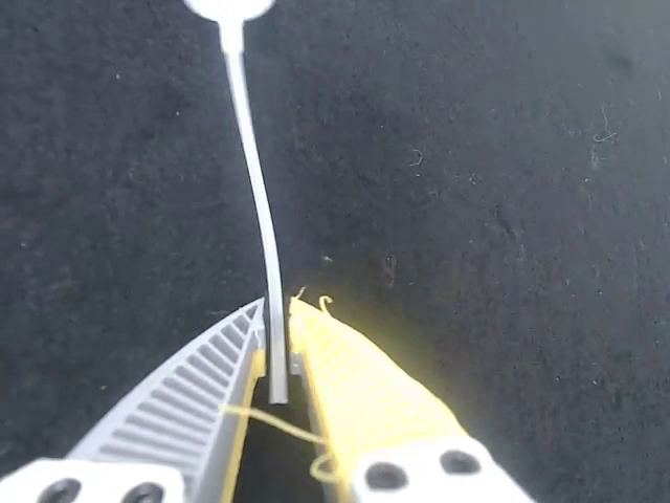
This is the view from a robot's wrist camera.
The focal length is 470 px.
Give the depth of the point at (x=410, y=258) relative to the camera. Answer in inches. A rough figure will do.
The estimated depth of the point at (x=410, y=258) from the camera is 7 inches.
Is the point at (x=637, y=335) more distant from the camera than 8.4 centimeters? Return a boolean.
True
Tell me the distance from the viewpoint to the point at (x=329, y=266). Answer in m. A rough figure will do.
The point at (x=329, y=266) is at a depth of 0.16 meters.
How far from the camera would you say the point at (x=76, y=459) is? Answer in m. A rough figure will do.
The point at (x=76, y=459) has a depth from the camera of 0.08 meters.
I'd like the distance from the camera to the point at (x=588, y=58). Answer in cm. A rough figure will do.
From the lens, the point at (x=588, y=58) is about 24 centimeters away.
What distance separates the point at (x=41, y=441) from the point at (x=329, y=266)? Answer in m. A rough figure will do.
Straight-line distance, the point at (x=41, y=441) to the point at (x=329, y=266): 0.09 meters.
